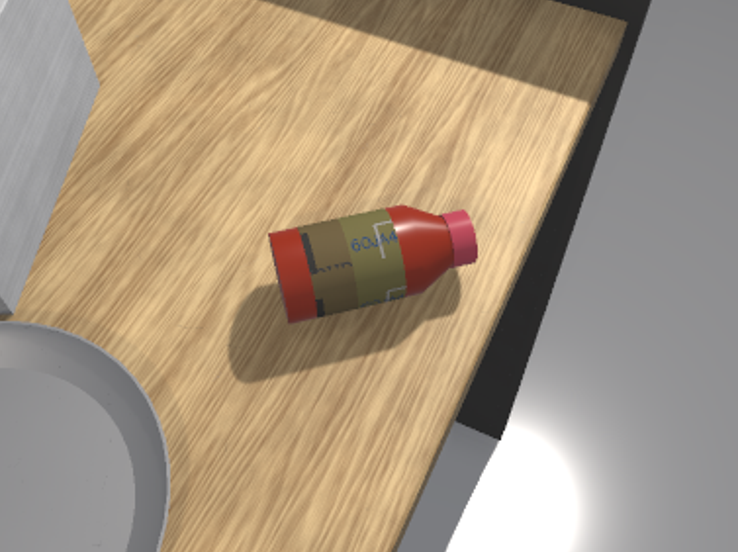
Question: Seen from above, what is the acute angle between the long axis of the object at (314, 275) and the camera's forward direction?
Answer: about 75°

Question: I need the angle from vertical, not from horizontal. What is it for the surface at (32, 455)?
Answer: about 90°

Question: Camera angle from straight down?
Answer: about 34°

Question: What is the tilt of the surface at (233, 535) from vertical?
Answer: about 90°

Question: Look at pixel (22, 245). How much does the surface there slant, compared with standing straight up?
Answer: about 0°

